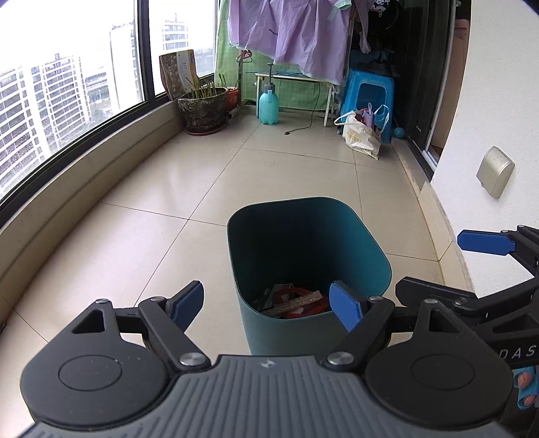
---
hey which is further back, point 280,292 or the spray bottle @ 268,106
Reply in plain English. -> Of point 280,292 and the spray bottle @ 268,106, the one farther from the camera is the spray bottle @ 268,106.
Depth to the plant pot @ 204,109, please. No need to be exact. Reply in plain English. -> The distance from the camera to the plant pot @ 204,109 is 1.26m.
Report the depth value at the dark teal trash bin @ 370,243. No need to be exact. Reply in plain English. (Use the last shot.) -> Looking through the camera, the dark teal trash bin @ 370,243 is about 0.36m away.
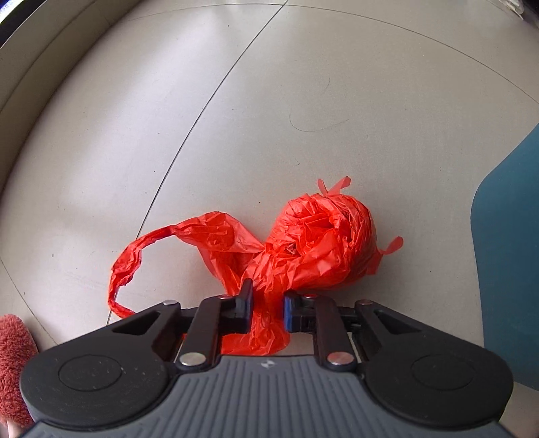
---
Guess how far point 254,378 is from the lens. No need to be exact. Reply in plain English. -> From where the picture was taken, point 254,378 is about 0.05m away.
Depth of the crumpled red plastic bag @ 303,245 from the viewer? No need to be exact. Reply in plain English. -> The camera sees the crumpled red plastic bag @ 303,245 at a depth of 0.14m.
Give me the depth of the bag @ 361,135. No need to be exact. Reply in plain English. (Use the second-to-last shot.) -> The bag @ 361,135 appears at a camera distance of 1.17m.
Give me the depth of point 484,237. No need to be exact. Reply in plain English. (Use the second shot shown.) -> In camera coordinates, point 484,237 has a depth of 0.14m.
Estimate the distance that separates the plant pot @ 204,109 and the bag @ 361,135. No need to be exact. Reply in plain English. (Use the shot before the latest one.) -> Straight-line distance, the plant pot @ 204,109 to the bag @ 361,135: 0.84m.
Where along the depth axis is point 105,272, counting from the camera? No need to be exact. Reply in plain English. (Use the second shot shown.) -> The estimated depth of point 105,272 from the camera is 0.23m.
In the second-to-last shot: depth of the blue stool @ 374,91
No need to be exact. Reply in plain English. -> Measured from the camera, the blue stool @ 374,91 is 1.22m away.
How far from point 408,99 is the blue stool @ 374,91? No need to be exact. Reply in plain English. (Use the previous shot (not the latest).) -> Measured in 3D, the distance from the blue stool @ 374,91 to point 408,99 is 0.24m.
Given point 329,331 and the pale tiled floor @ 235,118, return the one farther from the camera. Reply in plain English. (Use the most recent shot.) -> In terms of distance to the camera, between point 329,331 and the pale tiled floor @ 235,118 the larger belongs to the pale tiled floor @ 235,118.
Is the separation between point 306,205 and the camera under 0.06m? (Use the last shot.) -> no
